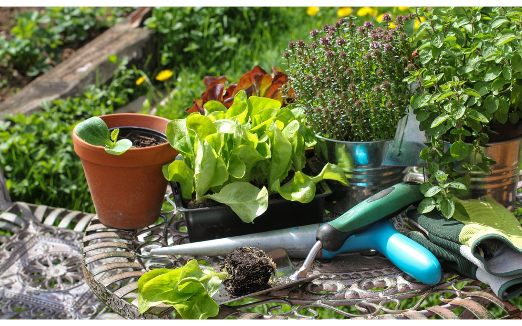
### I'd like to know the distance between the galvanized metal bucket seen at (356, 171) and the terracotta flower pot seen at (127, 174). Answer in a sentence.
It's about 11.2 in.

### How far is the root ball with soil seen at (248, 271) from me, looking through this camera? Answer in a sentence.
I'd estimate 36.3 in.

### Find the distance between the root ball with soil seen at (248, 271) and the potted herb plant seen at (353, 98). Tell me briefly.
Just about 9.8 in.

### Does the black plastic planter tray seen at (264, 222) sit beyond the 20 in mark from the camera?
Yes

### What's the range from the camera to the galvanized metal bucket seen at (356, 171)? Answer in a sentence.
Its depth is about 41.1 in.

### Estimate how far from the lens pixel (113, 221) is. Tell me briefly.
About 42.4 in from the camera.

### how far away is the terracotta flower pot seen at (127, 174) from the camera in this shot
Tell me briefly.
Roughly 40.7 in.

